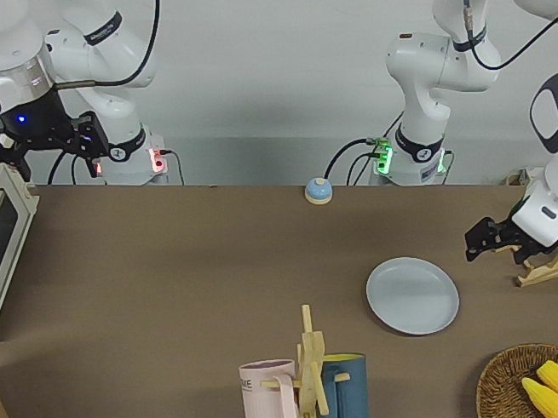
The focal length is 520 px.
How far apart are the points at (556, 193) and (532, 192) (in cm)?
3.2
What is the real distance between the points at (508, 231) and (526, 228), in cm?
9.6
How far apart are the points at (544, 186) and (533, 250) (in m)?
0.173
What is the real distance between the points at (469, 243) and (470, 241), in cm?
0.4
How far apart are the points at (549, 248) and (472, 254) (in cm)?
12.3
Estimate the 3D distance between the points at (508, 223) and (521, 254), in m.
0.120
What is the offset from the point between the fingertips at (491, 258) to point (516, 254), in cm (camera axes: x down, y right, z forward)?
-0.8, 4.4, 0.1
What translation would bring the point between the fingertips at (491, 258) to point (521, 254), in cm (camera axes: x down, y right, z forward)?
-0.7, 4.7, -1.3
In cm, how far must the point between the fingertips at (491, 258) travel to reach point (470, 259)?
5.1
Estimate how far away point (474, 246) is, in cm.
85.7
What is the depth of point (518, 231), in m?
0.803
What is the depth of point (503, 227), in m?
0.829
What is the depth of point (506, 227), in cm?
82.1
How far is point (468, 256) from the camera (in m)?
0.900
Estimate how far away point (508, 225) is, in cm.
81.8
